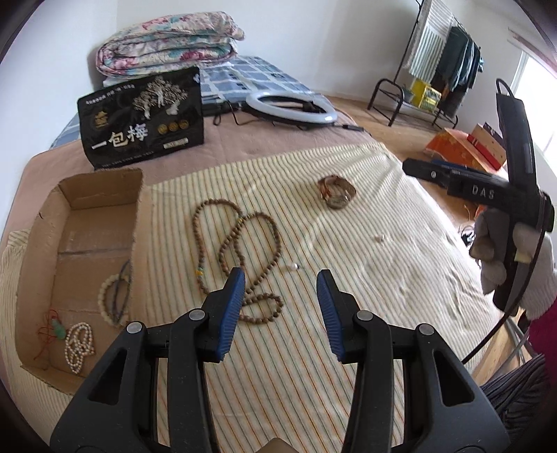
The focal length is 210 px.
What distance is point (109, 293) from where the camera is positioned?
0.573 feet

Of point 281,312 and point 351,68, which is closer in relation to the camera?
point 281,312

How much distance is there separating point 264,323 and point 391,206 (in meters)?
0.302

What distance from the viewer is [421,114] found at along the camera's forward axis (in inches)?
83.57

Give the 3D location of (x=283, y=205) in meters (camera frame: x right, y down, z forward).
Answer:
(0.005, -0.021, 0.310)

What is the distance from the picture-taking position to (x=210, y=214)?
10.93 inches

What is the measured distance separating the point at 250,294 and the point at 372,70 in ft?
7.587

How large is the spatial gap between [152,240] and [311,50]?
1.833 metres

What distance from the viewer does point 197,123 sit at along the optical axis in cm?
34.1

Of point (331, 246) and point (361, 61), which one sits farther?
point (361, 61)

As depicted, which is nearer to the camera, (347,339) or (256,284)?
(347,339)

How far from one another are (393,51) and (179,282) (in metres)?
2.508

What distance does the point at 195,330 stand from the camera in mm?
68

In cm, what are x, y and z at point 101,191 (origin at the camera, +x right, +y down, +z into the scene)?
(-25.3, -4.1, 22.5)

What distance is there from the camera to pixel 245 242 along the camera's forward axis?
0.856ft

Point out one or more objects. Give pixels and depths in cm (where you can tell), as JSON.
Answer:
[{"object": "clothes rack", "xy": [438, 65]}, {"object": "cardboard box", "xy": [101, 194], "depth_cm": 22.8}, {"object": "white bead bracelet", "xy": [108, 300]}, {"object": "black snack bag", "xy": [143, 122], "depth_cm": 29.0}, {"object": "long brown bead necklace", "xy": [240, 251]}, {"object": "green pendant", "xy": [55, 326]}]

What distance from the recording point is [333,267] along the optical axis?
0.260m

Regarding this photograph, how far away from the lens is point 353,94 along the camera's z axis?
182.1 centimetres
